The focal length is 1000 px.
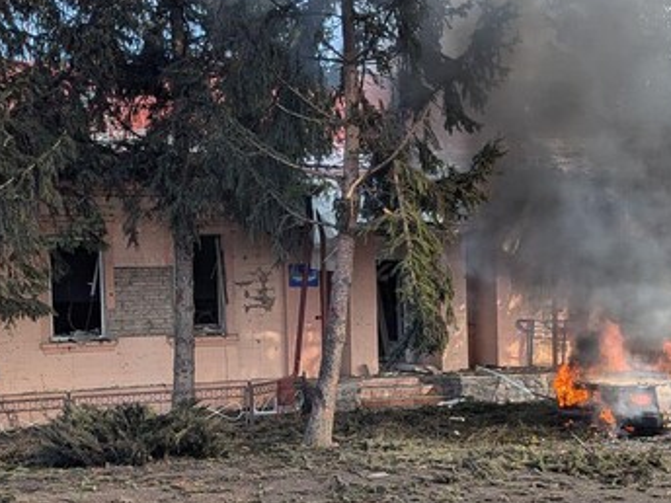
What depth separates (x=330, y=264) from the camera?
1714 cm

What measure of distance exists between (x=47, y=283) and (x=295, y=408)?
187 inches

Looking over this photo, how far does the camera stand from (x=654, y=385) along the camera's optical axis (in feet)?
41.6

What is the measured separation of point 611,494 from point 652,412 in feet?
12.4

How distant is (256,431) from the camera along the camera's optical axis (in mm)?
13818

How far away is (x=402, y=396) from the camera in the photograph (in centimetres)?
1680

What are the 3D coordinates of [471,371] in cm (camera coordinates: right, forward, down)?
(238, 1784, 211)

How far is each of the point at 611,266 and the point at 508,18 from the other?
438 cm

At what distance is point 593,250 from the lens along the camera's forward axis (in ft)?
48.9

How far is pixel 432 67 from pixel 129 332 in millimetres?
6948

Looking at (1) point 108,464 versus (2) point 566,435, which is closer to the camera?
(1) point 108,464

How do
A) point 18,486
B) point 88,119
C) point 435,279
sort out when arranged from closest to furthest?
1. point 18,486
2. point 435,279
3. point 88,119

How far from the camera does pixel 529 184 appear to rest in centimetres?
1526

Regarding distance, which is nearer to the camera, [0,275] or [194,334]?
[0,275]

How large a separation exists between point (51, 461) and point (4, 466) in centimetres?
51

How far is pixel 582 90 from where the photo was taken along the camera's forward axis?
48.1ft

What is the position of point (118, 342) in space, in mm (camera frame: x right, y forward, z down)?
(-3551, 16156, 1479)

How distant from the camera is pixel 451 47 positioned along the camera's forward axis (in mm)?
14048

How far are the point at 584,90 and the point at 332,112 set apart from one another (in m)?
4.39

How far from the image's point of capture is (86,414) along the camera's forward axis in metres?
11.5

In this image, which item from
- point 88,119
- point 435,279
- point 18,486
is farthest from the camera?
point 88,119

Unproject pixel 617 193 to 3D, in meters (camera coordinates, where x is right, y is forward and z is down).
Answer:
(4.08, 14.79, -0.84)

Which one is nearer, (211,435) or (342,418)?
(211,435)
